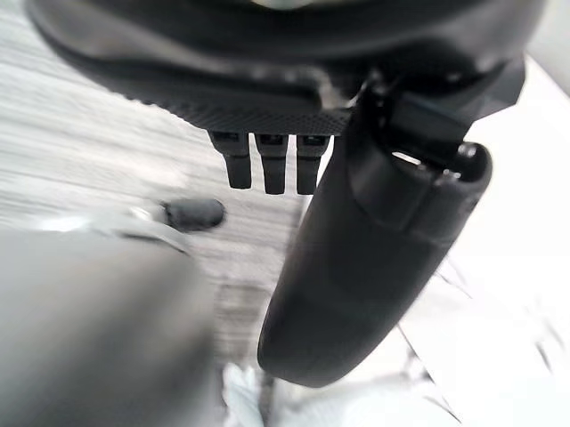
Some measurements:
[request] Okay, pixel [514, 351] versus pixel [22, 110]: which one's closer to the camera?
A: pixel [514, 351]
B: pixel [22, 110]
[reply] A: pixel [514, 351]
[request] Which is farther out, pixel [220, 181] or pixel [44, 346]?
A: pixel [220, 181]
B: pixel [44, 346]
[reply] A: pixel [220, 181]
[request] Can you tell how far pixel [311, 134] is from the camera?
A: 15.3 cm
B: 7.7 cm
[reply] B: 7.7 cm
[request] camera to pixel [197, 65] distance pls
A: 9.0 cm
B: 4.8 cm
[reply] B: 4.8 cm
